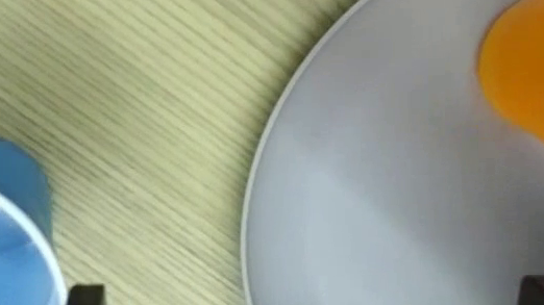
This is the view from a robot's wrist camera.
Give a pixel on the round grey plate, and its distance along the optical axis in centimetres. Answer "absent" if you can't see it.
x=379, y=170, 35.1 cm

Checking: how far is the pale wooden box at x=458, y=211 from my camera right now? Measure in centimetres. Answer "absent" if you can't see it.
absent

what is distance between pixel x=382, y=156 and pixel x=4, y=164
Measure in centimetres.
16.5

